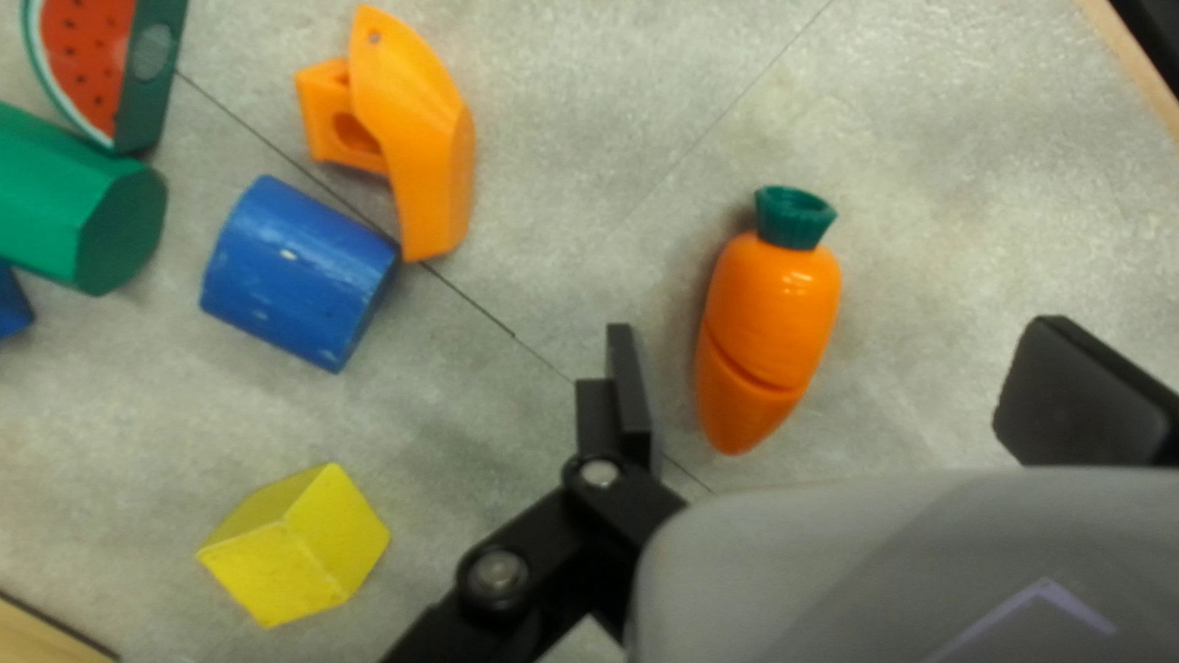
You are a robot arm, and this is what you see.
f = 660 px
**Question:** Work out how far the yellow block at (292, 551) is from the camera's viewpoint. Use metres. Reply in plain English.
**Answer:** From the lens, the yellow block at (292, 551) is about 0.218 m away.

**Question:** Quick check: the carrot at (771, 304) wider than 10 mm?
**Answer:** Yes.

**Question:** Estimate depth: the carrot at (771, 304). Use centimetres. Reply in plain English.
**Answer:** The z-distance from the camera to the carrot at (771, 304) is 16.8 cm.

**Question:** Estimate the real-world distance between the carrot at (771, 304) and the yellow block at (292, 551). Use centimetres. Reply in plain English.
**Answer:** The real-world distance between the carrot at (771, 304) and the yellow block at (292, 551) is approximately 17.2 cm.

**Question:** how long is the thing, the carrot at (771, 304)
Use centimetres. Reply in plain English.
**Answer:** Lengthwise, the carrot at (771, 304) comes in at around 7.9 cm.

